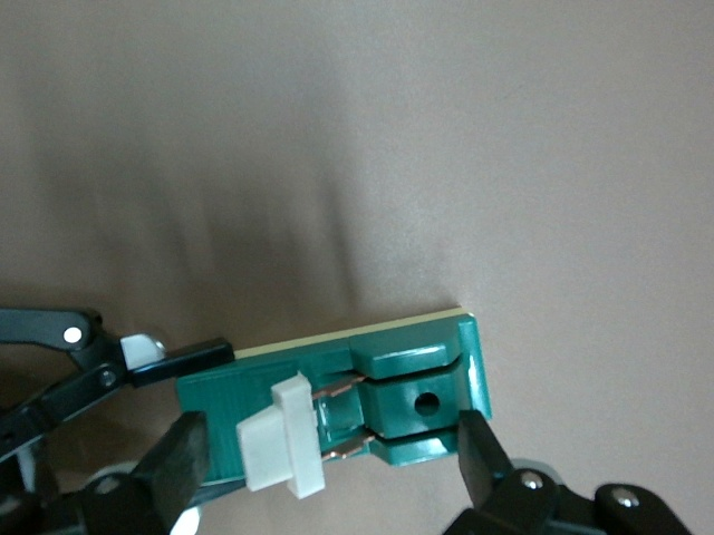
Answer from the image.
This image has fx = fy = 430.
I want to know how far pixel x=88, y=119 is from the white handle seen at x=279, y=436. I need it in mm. 151 mm
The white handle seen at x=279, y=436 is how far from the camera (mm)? 139 mm
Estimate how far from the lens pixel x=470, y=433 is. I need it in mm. 133 mm
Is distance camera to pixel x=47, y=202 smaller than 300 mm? Yes
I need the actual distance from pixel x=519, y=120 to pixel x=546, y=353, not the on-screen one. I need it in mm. 107 mm
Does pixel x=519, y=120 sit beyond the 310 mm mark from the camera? No
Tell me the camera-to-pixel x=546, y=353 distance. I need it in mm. 200 mm
